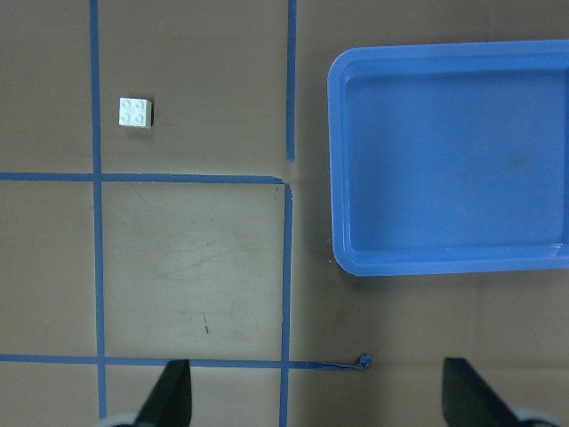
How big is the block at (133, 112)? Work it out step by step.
Actual span: about 3.7 cm
Edges: (119, 112), (151, 112)
Apparent span = 151 - 119 = 32 px
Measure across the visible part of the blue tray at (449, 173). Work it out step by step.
Actual span: about 26.3 cm
Edges: (447, 45), (454, 271)
Apparent span = sqrt((454 - 447)^2 + (271 - 45)^2) = 226 px
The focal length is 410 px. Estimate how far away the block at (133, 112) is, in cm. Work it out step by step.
Depth = focal length * actual span / apparent span = 410 * 3.7 / 32 = 47.4 cm
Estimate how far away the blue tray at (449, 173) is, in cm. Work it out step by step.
Depth = focal length * actual span / apparent span = 410 * 26.3 / 226 = 47.7 cm
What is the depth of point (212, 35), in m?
0.500
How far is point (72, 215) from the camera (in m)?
0.522
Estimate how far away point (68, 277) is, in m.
0.530
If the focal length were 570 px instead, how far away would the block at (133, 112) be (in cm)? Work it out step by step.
Depth = focal length * actual span / apparent span = 570 * 3.7 / 32 = 65.9 cm
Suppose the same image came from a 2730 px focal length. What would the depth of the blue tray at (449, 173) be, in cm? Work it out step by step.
Depth = focal length * actual span / apparent span = 2730 * 26.3 / 226 = 317.7 cm
